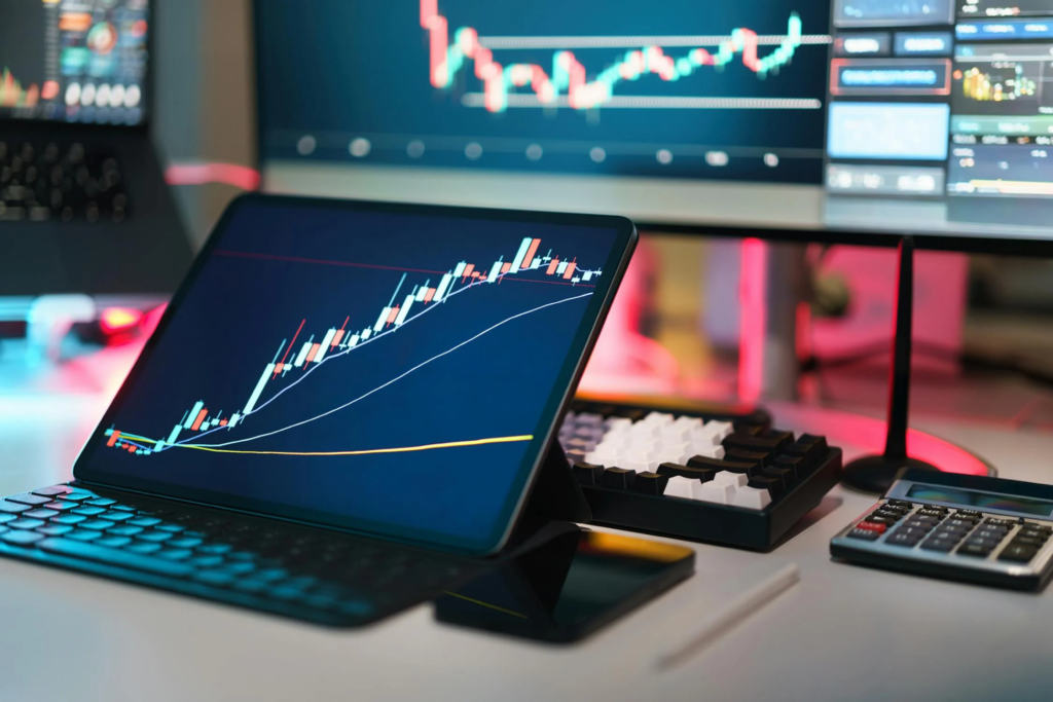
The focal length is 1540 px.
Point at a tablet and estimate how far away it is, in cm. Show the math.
Pixel: (364, 367)
Edge pixels: (82, 451), (609, 304)
Span in pixels = sqrt((609 - 82)^2 + (451 - 304)^2) = 547 px
Actual span ≈ 30.7 cm
Depth = focal length * actual span / span in pixels = 1540 * 30.7 / 547 = 86.4 cm
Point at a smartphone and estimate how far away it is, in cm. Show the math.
Pixel: (568, 585)
Edge pixels: (435, 615), (694, 558)
Span in pixels = sqrt((694 - 435)^2 + (615 - 558)^2) = 265 px
Actual span ≈ 13.0 cm
Depth = focal length * actual span / span in pixels = 1540 * 13.0 / 265 = 75.5 cm
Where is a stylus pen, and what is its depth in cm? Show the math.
Pixel: (732, 616)
Edge pixels: (659, 667), (799, 568)
Span in pixels = sqrt((799 - 659)^2 + (667 - 568)^2) = 171 px
Actual span ≈ 8.3 cm
Depth = focal length * actual span / span in pixels = 1540 * 8.3 / 171 = 74.7 cm
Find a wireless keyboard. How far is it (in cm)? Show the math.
Pixel: (696, 473)
Edge pixels: (568, 453), (829, 489)
Span in pixels = sqrt((829 - 568)^2 + (489 - 453)^2) = 263 px
Actual span ≈ 15.0 cm
Depth = focal length * actual span / span in pixels = 1540 * 15.0 / 263 = 87.8 cm
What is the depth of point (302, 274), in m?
0.914
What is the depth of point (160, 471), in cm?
88.1
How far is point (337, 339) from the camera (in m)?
0.879
